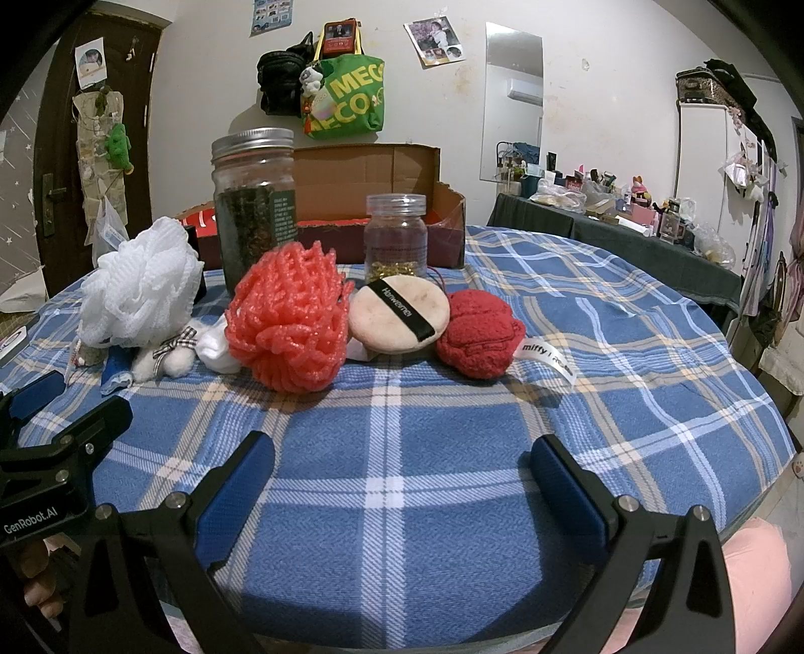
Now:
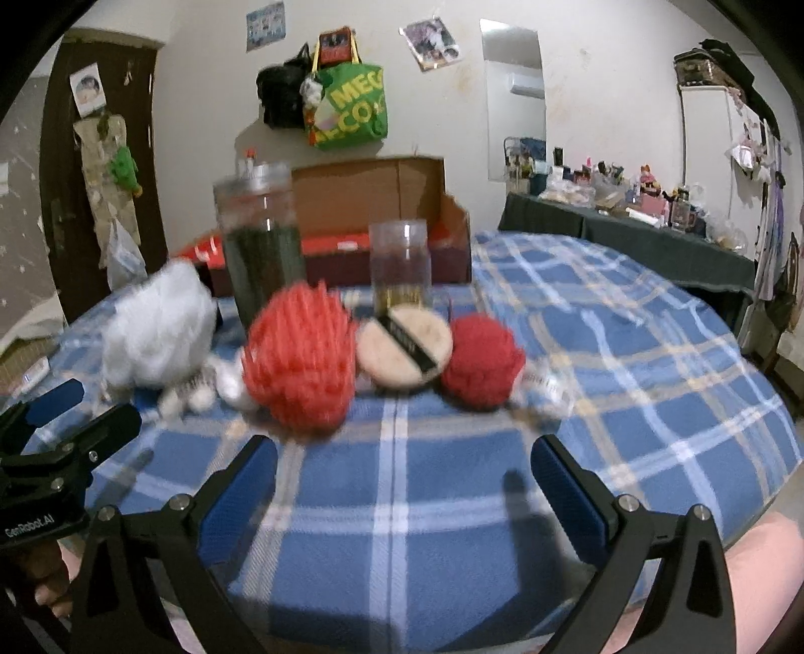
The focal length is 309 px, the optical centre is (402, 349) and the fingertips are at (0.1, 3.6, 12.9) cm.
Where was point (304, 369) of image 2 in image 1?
[294, 322]
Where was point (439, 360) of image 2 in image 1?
[435, 327]
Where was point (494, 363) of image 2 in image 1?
[492, 333]
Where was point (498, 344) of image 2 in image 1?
[496, 316]
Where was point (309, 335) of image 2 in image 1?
[301, 288]
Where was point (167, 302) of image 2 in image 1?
[151, 256]
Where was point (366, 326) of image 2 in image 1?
[359, 293]
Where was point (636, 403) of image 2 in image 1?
[633, 386]
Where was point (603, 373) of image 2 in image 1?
[599, 356]
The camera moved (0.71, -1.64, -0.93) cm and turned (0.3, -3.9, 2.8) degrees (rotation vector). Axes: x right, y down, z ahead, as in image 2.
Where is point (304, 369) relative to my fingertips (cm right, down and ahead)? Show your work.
Match in image 1: (294, 322)
Lens distortion: small
With the camera's turn undone = (294, 322) rotated by (-0.3, 3.9, -2.8) degrees = (316, 329)
Parallax in y = 329 - 369 = -40 px
Pixels from centre = 329 - 349 = -20 px
Depth = (focal length · move down - pixels from centre · move ahead) / parallax = (309 · (-1.64) - (-20) · (-0.93)) / (-40) = (-506.76 - 18.6) / (-40) = -525.36 / (-40) = 13.1 cm
Right of the camera ≈ -4.4 cm
Down from the camera ≈ 0.9 cm
From the fingertips = (right, down, depth) - fingertips = (-4.4, 0.9, 13.1) - (0.1, 3.6, 12.9) = (-4.5, -2.7, 0.2) cm
Is that point where the fingertips would close? no
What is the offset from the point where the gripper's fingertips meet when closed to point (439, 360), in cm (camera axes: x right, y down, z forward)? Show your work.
Match in image 1: (435, 327)
Lens distortion: small
With the camera's turn undone = (435, 327) rotated by (-0.3, 3.9, -2.8) degrees = (455, 326)
Parallax in y = 326 - 360 = -34 px
Pixels from centre = 326 - 349 = -23 px
Depth = (focal length · move down - pixels from centre · move ahead) / parallax = (309 · (-1.64) - (-23) · (-0.93)) / (-34) = (-506.76 - 21.39) / (-34) = -528.15 / (-34) = 15.5 cm
Right of the camera = (x - centre x) · depth / focal length = (439 - 402) · 15.5 / 309 = 1.9 cm
Down from the camera = (y - centre y) · depth / focal length = (360 - 349) · 15.5 / 309 = 0.6 cm
From the fingertips = (right, down, depth) - fingertips = (1.9, 0.6, 15.5) - (0.1, 3.6, 12.9) = (1.8, -3.0, 2.6) cm
Is that point where the fingertips would close? no
